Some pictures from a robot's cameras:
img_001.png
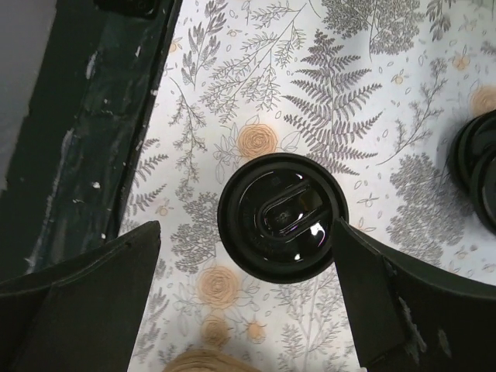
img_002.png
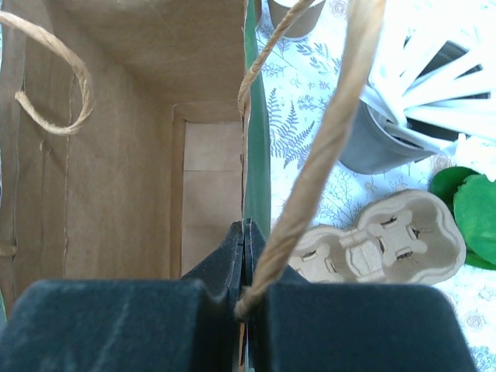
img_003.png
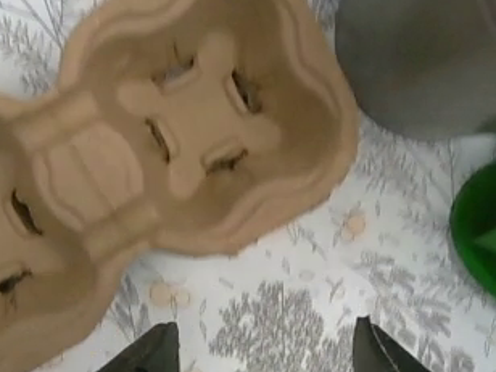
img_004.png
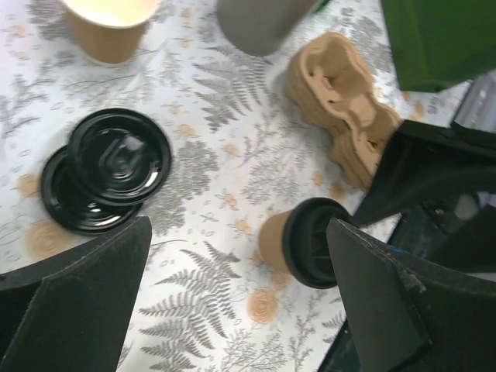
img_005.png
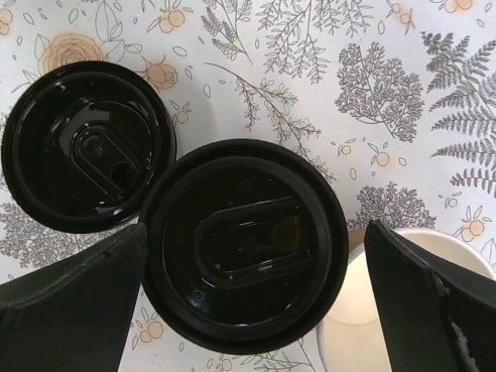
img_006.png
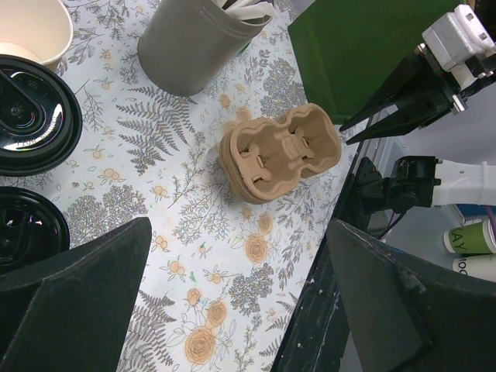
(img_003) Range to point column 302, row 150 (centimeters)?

27.3

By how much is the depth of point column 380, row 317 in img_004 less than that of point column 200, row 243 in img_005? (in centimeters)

6.6

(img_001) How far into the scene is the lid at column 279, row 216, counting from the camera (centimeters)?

19.5

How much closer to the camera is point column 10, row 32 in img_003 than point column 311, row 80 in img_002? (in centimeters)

12.4

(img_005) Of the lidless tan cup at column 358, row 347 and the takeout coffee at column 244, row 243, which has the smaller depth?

takeout coffee

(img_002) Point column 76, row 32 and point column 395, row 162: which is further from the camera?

point column 395, row 162

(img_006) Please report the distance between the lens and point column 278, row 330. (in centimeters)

43.1

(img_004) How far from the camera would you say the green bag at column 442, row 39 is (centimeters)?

45.4

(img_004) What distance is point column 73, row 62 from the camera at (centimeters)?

31.4

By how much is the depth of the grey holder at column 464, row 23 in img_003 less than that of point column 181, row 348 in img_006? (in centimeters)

13.9

